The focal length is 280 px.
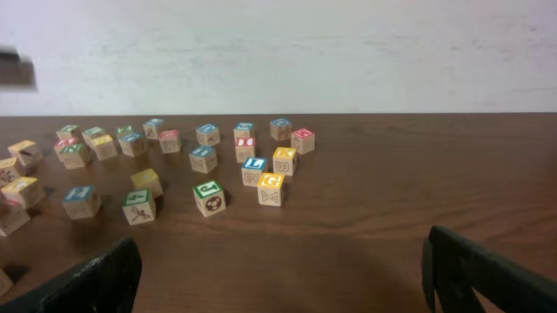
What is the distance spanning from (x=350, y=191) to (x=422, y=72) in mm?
331

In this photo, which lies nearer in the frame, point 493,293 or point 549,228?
point 493,293

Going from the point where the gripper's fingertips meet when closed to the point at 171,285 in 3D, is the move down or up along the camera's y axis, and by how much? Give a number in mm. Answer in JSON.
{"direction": "down", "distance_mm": 91}

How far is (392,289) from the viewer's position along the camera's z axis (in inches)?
10.10

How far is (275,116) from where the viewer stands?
608 millimetres

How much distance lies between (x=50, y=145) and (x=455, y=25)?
79.1cm

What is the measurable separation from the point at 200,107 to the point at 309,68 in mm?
254

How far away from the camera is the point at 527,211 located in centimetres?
33.4

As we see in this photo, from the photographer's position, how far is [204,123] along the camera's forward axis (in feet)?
1.96

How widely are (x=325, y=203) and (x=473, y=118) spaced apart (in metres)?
0.41

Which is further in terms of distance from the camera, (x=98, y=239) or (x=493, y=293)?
(x=98, y=239)

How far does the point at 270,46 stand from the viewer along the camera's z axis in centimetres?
55.2

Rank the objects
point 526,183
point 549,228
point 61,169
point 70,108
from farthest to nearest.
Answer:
1. point 70,108
2. point 61,169
3. point 526,183
4. point 549,228

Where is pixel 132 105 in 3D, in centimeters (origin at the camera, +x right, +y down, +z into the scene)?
(-32.8, -11.4, 64.5)

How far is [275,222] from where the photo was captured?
0.34 m

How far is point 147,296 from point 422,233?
0.29 m

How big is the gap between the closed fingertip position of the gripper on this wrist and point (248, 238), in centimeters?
23.3

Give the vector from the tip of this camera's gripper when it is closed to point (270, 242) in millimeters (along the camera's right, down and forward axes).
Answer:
(-6, 61, 217)

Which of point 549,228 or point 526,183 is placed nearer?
point 549,228

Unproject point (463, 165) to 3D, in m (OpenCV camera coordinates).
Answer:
(0.282, 0.016, 0.421)

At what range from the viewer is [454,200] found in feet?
1.17

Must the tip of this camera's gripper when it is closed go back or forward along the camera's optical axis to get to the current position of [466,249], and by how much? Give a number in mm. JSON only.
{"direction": "back", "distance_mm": 19}

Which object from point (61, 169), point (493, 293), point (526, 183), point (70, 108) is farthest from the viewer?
point (70, 108)

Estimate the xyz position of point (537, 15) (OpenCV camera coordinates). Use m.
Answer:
(0.456, -0.244, 0.490)

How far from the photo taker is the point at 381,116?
1.924ft

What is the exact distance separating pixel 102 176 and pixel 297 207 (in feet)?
1.02

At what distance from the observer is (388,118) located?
0.58 m
